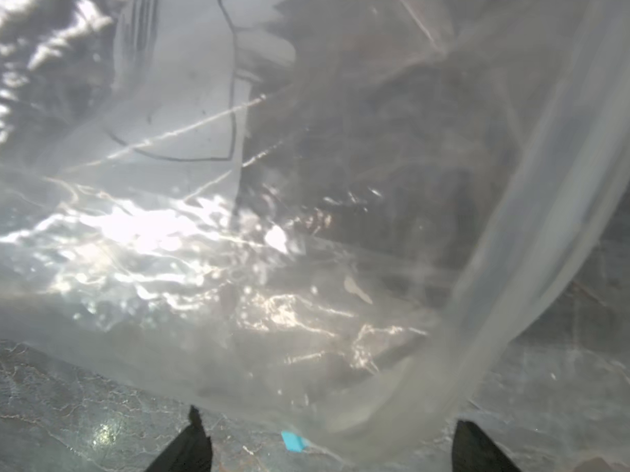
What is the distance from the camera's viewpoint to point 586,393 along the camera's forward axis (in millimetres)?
127

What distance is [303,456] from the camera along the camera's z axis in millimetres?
170

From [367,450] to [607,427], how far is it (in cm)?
9.8

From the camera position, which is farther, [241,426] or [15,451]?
[15,451]

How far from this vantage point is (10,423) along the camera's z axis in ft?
0.754

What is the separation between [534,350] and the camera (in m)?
0.130

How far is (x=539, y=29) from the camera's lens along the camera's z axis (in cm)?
11.3

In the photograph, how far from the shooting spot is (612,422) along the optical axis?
12.6 cm

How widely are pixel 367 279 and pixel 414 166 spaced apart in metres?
0.047

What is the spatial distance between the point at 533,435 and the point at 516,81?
0.130m

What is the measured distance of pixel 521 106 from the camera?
0.388ft

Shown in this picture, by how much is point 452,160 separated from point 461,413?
0.100 m

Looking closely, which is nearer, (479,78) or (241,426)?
(479,78)

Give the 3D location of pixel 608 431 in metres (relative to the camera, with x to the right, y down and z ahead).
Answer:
(0.115, 0.071, 0.127)

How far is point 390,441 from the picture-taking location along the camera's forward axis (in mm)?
155

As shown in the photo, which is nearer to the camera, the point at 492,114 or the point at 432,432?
the point at 492,114

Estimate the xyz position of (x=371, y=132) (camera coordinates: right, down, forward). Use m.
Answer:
(0.022, -0.038, 0.134)

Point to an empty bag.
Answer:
[223, 203]
